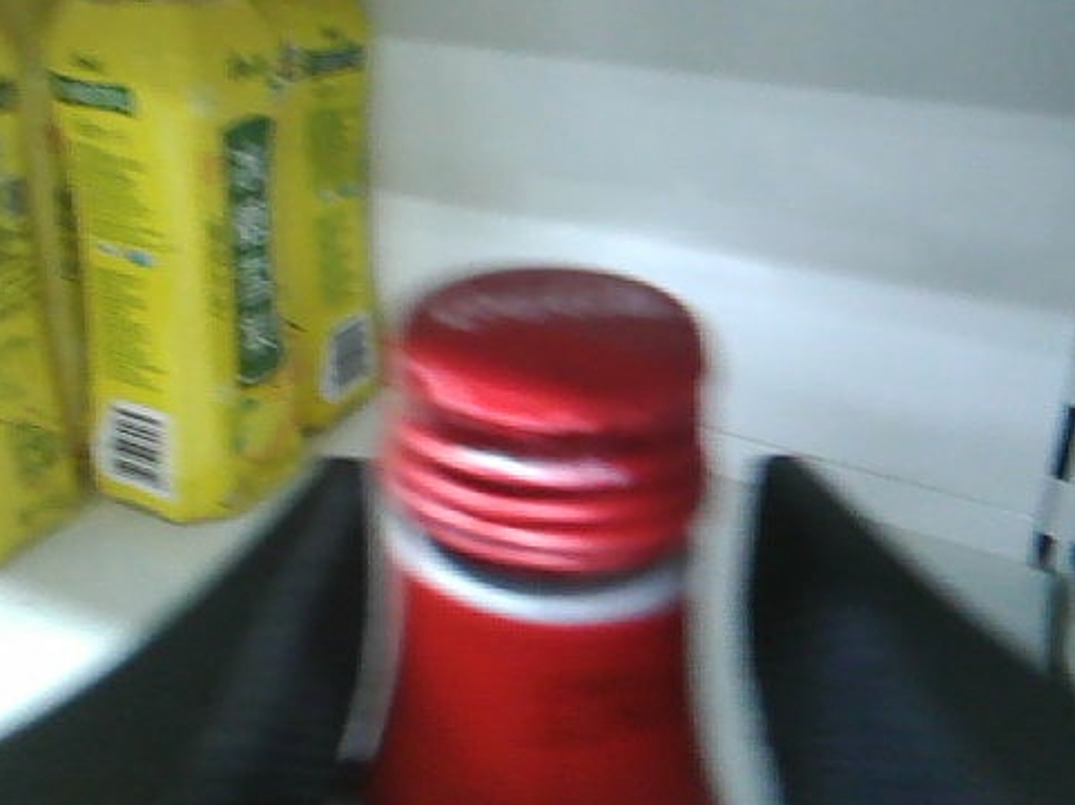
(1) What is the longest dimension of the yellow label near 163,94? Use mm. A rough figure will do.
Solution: roughly 173 mm
